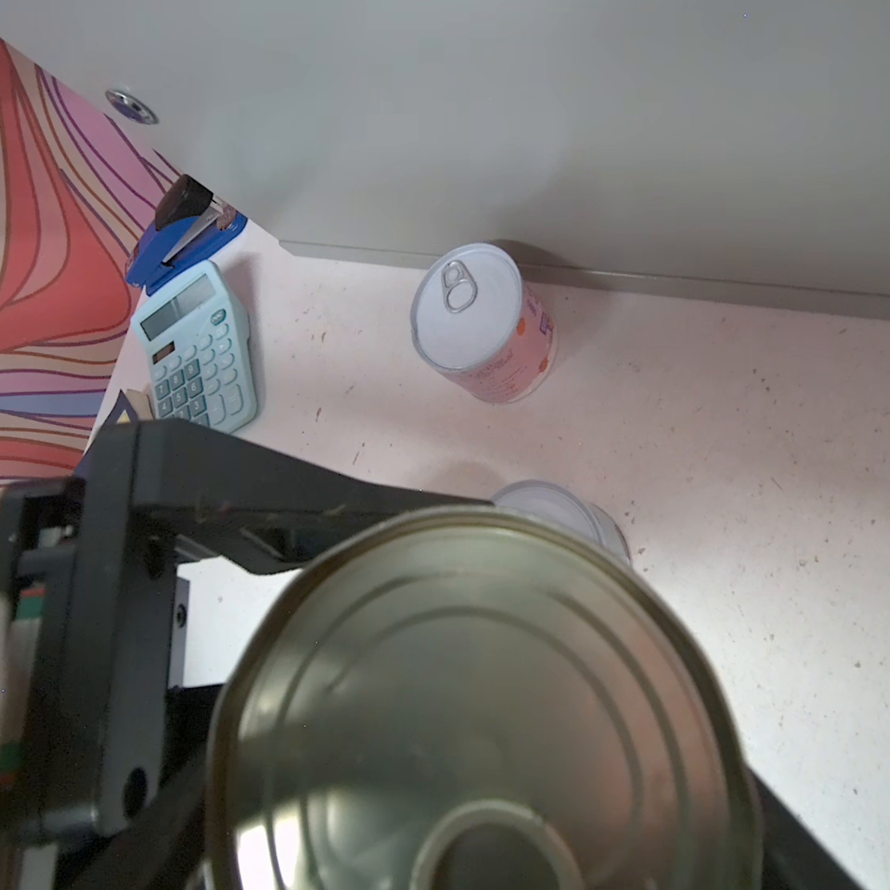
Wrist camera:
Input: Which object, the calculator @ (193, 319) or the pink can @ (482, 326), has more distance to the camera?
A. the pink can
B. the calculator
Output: B
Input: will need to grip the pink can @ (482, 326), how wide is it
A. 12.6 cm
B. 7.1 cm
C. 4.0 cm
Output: B
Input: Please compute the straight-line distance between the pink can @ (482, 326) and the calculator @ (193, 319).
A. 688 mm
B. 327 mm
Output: B
